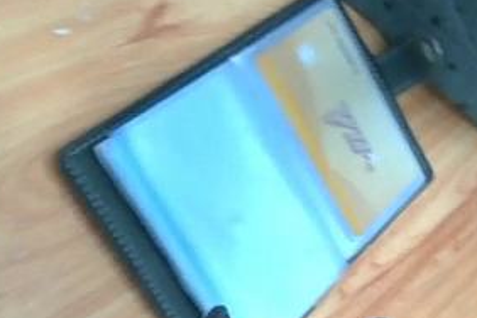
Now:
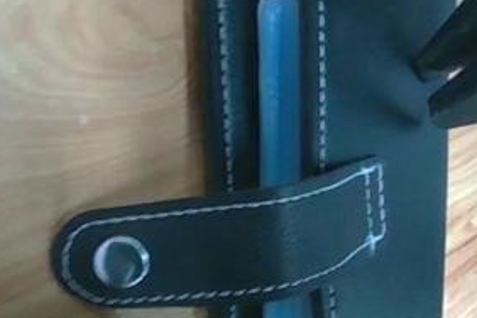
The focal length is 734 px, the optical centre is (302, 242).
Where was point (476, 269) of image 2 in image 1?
[400, 297]
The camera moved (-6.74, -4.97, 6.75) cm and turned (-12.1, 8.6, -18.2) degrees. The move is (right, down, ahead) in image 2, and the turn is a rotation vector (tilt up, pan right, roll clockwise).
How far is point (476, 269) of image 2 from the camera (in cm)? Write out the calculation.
In image 1: (400, 297)
Lens distortion: small
Without the rotation = (400, 297) rotated by (12.1, -8.6, 18.2) degrees = (293, 154)
Disparity in x = 293 - 476 = -183 px
Pixels from centre = 293 - 302 = -9 px
Depth = (focal length * move right - pixels from centre * move ahead) / disparity = (734 * (-6.74) - (-9) * 6.75) / (-183) = (-4947.16 - (-60.75)) / (-183) = -4886.41 / (-183) = 26.7 cm
